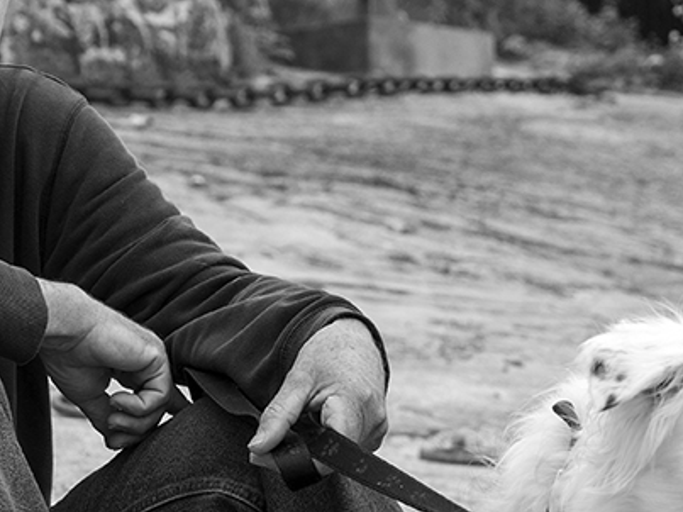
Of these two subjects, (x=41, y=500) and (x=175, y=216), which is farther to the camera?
(x=175, y=216)

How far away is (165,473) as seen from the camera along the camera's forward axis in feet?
8.15

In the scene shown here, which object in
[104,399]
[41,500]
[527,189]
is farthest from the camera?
[527,189]

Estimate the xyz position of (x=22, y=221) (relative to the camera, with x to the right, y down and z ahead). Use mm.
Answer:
(-470, -51, 2775)

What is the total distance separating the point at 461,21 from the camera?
15466 millimetres

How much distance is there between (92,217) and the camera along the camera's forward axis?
2.77 m

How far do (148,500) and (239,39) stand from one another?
30.7 ft

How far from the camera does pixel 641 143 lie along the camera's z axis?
1022 cm

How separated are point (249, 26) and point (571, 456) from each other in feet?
33.3

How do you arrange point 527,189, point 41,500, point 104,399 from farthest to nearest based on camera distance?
point 527,189, point 104,399, point 41,500

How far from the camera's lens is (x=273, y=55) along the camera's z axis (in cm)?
1274

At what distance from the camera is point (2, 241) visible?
8.98 feet

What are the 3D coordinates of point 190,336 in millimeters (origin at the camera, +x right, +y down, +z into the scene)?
(-212, 113, 2651)

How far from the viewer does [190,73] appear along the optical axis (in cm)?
1086

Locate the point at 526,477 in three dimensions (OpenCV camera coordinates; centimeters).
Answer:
(25, 30, 261)

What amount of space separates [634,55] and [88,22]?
6478 mm

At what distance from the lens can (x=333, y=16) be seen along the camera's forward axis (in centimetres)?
1361

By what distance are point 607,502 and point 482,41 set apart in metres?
11.2

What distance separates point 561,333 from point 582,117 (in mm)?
5024

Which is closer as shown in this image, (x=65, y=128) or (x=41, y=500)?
(x=41, y=500)

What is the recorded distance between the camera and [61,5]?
995 cm

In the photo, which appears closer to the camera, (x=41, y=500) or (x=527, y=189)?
(x=41, y=500)

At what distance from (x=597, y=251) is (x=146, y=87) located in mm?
3220
